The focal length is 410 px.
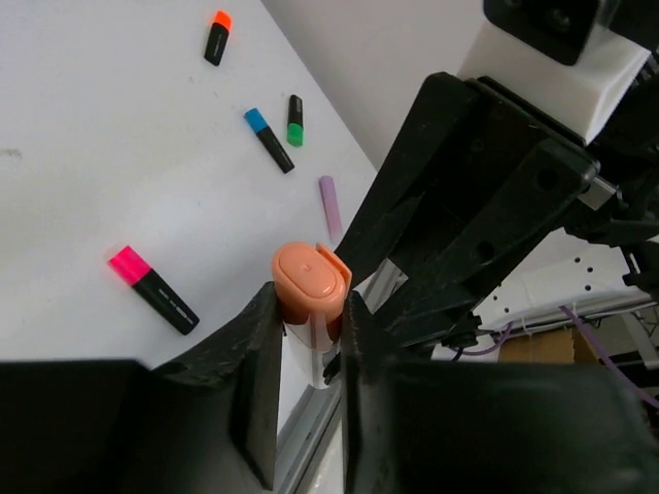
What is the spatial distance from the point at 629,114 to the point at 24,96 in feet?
1.572

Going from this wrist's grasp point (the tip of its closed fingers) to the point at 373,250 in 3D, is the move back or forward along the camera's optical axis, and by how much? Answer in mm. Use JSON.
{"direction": "forward", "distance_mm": 28}

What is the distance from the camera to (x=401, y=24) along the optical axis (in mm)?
711

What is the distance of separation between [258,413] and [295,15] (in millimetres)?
853

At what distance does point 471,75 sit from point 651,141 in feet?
0.312

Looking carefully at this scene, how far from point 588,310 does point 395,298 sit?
2.477 ft

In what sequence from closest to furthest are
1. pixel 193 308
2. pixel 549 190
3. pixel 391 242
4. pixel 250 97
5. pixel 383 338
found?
pixel 383 338 → pixel 549 190 → pixel 391 242 → pixel 193 308 → pixel 250 97

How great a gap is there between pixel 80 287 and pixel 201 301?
11.8 centimetres

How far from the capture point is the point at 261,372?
9.4 cm

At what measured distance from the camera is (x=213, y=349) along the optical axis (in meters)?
0.087

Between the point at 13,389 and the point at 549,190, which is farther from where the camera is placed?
the point at 549,190

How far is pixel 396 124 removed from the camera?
2.670ft

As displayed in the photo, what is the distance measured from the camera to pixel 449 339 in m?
0.594

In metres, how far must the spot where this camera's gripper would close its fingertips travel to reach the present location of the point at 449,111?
0.087

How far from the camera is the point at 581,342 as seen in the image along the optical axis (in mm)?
828

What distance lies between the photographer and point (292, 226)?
0.587 meters

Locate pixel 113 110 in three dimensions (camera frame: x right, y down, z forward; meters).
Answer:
(-0.239, -0.155, 0.444)

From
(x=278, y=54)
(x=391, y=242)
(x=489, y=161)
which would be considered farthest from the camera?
(x=278, y=54)

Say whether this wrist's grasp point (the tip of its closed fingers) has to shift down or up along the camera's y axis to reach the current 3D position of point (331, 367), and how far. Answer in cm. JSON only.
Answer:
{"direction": "down", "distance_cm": 2.9}

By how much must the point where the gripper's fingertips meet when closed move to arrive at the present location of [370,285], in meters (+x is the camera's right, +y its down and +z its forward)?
(0.074, 0.042, 0.530)

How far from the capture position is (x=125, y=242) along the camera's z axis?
0.401 meters

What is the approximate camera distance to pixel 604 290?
1.533 feet

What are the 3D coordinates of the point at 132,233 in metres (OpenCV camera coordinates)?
(-0.201, -0.018, 0.410)

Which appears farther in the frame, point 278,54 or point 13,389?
point 278,54

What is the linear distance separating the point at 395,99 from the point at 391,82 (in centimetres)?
3.2

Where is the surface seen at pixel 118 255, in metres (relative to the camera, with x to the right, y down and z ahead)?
(-0.199, 0.005, 0.379)

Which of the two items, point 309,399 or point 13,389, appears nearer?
point 13,389
